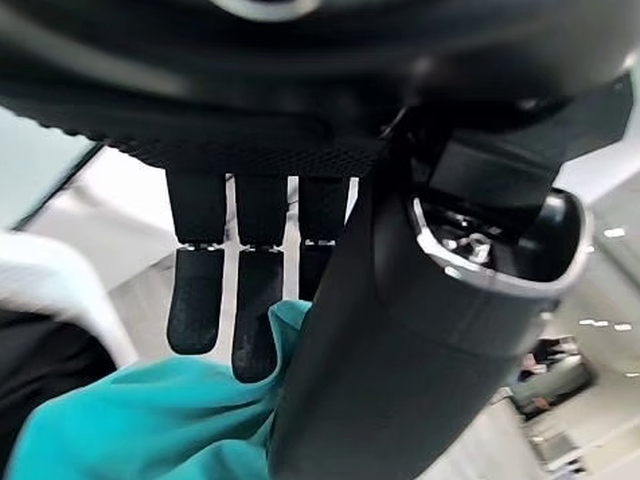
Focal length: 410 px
Input: Range to the surface at (356, 479)?
a: 30.8 cm b: 8.7 cm c: 13.3 cm d: 20.3 cm
Output: b
Input: In three-dimensional space, how far apart are the surface at (260, 393) and the surface at (332, 109)?
a: 8.6 cm b: 17.4 cm c: 4.3 cm
Output: a
Input: Checking: how far is the surface at (332, 109) from my camera right now?
a: 2.9 cm b: 6.4 cm c: 2.0 cm d: 4.3 cm
Output: b
